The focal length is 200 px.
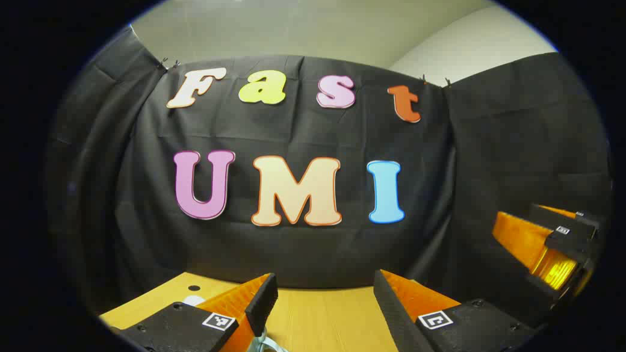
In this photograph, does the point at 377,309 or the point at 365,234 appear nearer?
the point at 377,309

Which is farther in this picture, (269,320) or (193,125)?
(193,125)

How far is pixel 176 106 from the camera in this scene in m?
0.722

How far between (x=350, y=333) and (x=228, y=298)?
1.621ft

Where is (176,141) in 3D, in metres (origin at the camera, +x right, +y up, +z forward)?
(-0.615, 0.187, 0.695)

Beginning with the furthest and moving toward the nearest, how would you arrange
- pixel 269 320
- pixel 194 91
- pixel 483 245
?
pixel 194 91
pixel 483 245
pixel 269 320

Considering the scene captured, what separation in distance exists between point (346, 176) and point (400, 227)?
33.2 centimetres

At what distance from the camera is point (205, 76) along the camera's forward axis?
30.49 inches

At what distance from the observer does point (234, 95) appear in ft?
2.496

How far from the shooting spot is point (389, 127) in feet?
2.600

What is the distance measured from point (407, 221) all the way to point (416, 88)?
2.665ft

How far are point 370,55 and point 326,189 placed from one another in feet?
6.694

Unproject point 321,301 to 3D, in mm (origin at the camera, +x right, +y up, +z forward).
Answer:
(20, -488, 530)

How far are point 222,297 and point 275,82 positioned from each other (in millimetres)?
907

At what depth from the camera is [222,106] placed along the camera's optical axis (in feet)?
2.453

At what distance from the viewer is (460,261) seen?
593 mm

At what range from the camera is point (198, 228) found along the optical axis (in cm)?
65.7

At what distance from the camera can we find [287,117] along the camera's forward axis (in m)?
0.753

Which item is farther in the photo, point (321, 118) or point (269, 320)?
point (321, 118)

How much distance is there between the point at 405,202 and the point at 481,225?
1.340 feet

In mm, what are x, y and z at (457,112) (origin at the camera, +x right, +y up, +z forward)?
(877, 477, 890)

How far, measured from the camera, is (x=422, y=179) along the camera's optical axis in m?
0.764

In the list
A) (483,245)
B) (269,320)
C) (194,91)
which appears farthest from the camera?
(194,91)
